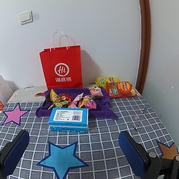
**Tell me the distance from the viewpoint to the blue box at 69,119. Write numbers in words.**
forty centimetres

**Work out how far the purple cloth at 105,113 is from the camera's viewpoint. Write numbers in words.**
forty-seven centimetres

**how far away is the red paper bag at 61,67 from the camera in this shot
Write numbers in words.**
fifty-nine centimetres

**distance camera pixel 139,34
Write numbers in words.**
sixty-six centimetres

